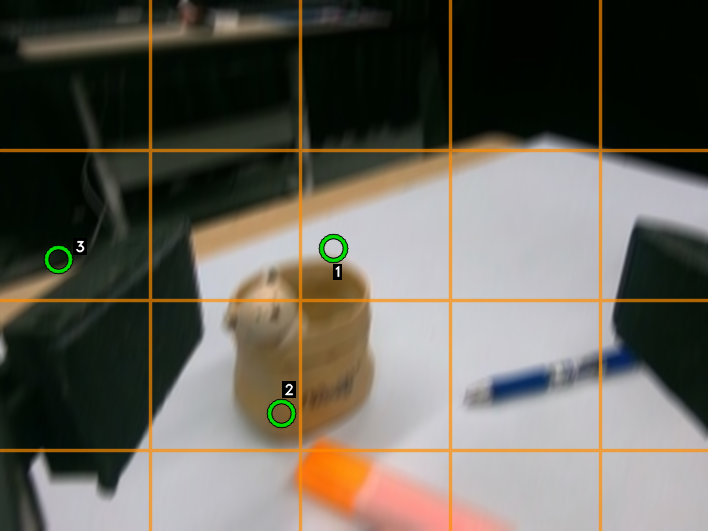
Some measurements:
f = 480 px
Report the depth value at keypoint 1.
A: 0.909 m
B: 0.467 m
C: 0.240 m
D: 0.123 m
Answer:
B
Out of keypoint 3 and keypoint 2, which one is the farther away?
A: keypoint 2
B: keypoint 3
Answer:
B
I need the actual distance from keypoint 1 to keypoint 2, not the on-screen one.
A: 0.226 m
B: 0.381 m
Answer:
A
